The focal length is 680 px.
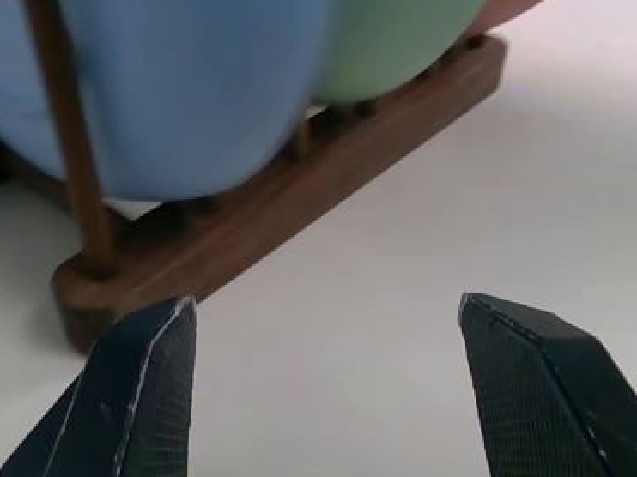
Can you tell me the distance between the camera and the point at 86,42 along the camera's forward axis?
13.1 centimetres

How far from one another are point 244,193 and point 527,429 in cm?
13.3

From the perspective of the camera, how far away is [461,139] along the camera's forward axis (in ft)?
0.863

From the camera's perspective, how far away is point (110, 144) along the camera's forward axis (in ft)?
0.489

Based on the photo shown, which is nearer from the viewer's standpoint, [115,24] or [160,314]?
[160,314]

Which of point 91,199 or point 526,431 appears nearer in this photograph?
point 526,431

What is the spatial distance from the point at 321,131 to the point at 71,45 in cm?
10.5

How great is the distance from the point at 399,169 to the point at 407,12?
7.4cm

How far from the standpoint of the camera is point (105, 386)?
7.0cm

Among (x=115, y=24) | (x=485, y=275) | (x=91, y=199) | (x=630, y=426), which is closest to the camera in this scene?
(x=630, y=426)

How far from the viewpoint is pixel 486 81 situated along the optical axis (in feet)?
0.921

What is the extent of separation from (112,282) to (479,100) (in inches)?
6.98

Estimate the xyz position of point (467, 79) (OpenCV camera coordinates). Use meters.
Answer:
(0.057, -0.061, 0.269)

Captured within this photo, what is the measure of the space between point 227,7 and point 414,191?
0.130 meters

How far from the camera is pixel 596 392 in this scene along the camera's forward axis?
2.81 inches

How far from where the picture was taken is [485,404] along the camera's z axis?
0.097 metres

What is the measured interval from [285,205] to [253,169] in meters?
0.042

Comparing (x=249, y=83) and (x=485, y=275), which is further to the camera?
(x=485, y=275)

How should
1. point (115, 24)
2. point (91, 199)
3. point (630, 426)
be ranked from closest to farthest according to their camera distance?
point (630, 426) < point (115, 24) < point (91, 199)

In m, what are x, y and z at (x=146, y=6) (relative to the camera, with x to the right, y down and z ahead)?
(-0.031, -0.042, 0.120)

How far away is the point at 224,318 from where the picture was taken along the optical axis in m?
0.187

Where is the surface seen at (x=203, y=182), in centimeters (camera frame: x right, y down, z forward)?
(-2.8, -1.3, 16.1)

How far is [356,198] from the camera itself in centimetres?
23.2
